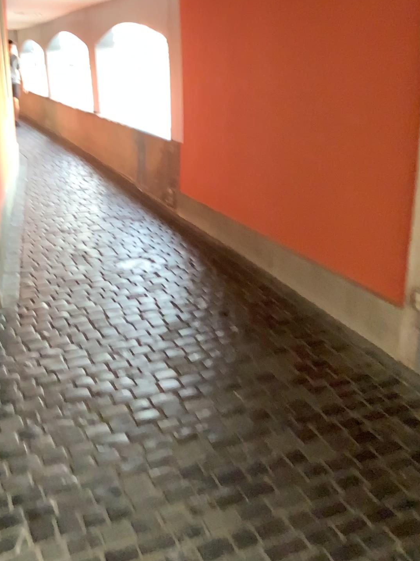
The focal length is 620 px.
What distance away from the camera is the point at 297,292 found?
3.73 metres

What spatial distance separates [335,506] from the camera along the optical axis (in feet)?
6.81

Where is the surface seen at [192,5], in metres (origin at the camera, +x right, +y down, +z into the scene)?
(-0.13, -2.04, 4.54)

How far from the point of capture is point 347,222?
10.6 feet

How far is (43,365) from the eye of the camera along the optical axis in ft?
9.65

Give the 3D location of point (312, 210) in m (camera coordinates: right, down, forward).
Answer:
(0.59, -0.40, 3.53)

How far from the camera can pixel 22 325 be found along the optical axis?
3383 millimetres

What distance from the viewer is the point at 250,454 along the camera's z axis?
7.65 feet

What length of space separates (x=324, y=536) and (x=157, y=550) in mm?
512

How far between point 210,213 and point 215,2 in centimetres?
154

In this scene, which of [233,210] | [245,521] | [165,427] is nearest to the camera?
[245,521]

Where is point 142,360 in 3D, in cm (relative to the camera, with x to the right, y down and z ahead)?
(-32, 38, 299)

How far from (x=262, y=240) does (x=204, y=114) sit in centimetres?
123

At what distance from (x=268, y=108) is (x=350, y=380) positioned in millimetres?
1837

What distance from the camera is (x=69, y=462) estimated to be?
2.28 m

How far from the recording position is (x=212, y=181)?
477cm

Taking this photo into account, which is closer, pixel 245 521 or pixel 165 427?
pixel 245 521

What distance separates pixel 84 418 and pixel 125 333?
2.53ft

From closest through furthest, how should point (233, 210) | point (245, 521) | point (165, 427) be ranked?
point (245, 521) < point (165, 427) < point (233, 210)

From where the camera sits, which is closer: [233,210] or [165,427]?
[165,427]

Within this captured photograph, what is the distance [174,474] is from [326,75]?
2131mm

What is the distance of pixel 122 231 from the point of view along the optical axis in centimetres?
499
